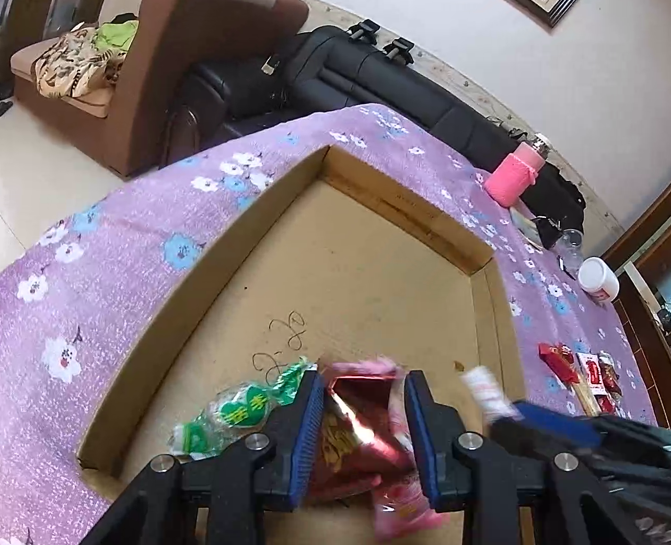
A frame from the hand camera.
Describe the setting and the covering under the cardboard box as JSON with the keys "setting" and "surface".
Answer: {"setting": "a room with a sofa", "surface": "purple floral cloth"}
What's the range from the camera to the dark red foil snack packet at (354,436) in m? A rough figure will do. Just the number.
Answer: 0.10
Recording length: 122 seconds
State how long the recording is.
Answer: The recording is 122 seconds long.
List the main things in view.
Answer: Cardboard box, shiny wrapped packets, pink bottle, white tub, black sofa, brown chair, gripper jaws
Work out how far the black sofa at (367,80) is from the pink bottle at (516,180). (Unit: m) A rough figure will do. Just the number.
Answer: 1.05
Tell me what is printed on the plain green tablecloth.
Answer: The tablecloth isn't plain green; it's purple with white and blue flowers.
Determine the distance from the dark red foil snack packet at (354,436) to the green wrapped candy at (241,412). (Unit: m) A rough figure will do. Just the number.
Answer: 0.04
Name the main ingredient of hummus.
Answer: Chickpeas
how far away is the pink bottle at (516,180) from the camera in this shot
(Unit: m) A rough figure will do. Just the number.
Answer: 0.57
